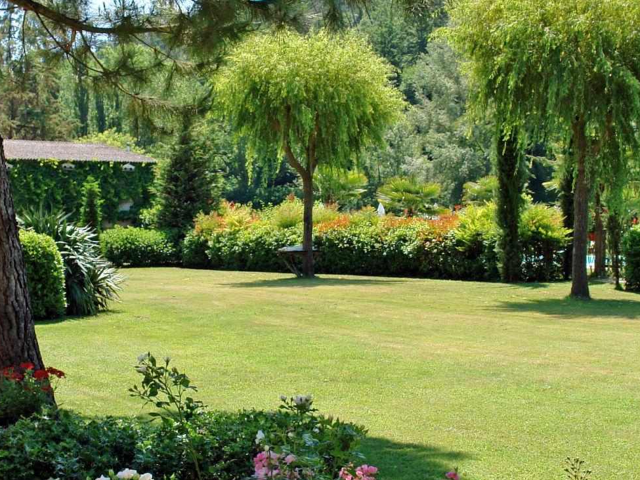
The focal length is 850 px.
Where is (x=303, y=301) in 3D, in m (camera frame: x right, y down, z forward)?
(-0.31, 1.10, 15.15)

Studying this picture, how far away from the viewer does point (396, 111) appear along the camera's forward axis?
21.0 meters

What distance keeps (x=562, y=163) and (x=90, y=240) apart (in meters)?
10.1

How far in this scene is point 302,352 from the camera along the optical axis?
31.2ft

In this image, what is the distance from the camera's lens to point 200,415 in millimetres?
3689

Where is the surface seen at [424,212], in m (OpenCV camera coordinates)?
(4.15, -1.08, 35.27)

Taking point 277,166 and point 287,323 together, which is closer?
point 287,323

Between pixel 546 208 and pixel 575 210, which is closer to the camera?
pixel 575 210

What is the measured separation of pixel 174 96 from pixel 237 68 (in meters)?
12.8

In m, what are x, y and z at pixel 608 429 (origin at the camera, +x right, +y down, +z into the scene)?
(2.00, 1.33, 6.14)

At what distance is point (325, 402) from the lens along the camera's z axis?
6.93m

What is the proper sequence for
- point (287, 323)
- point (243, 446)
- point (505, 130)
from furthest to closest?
1. point (505, 130)
2. point (287, 323)
3. point (243, 446)

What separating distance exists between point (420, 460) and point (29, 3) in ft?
13.9

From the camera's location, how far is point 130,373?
318 inches

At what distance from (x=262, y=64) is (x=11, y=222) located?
14.8 meters

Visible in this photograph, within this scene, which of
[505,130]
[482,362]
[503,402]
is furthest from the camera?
[505,130]

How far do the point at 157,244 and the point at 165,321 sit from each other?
1463cm

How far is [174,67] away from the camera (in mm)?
7049

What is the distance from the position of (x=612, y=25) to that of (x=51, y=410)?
41.3 feet

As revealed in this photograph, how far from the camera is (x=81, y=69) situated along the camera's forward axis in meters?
6.97

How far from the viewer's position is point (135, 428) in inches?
140

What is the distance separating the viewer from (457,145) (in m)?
43.3

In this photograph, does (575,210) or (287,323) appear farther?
(575,210)
